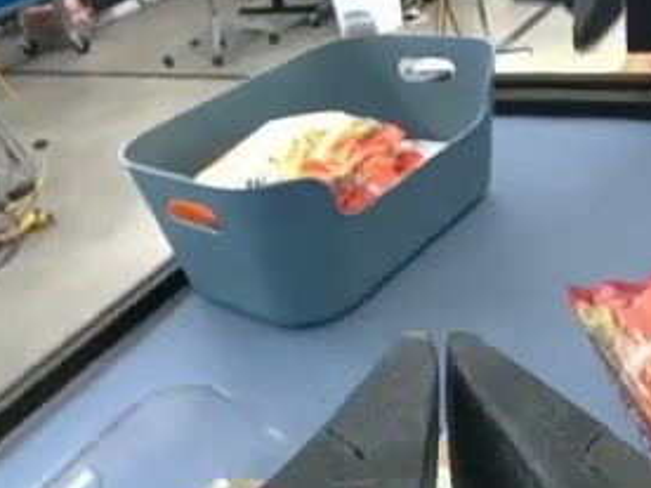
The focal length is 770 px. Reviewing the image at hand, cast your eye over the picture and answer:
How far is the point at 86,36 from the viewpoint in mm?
5354

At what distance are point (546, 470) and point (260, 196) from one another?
1.313 feet

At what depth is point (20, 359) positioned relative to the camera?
2.174 meters

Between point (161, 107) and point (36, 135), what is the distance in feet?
2.100

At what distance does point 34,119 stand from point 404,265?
3.987m

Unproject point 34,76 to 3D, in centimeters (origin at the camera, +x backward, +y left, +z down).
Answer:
(-490.7, 183.1, -106.1)

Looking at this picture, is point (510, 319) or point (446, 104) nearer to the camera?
point (510, 319)

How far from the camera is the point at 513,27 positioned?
363.9 centimetres

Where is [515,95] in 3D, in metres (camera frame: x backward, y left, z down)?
(-0.766, -0.194, -0.152)

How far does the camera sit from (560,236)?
1.795 ft

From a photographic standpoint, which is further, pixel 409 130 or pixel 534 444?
pixel 409 130

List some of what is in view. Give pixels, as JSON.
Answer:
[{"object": "clear bin", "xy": [147, 463]}]

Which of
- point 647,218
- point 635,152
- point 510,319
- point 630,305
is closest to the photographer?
point 630,305

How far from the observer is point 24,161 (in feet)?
11.230

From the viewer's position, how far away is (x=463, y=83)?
0.627 meters

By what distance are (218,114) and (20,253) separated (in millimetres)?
2354

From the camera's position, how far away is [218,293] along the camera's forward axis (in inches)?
21.93

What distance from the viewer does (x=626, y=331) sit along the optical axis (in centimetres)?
27.7
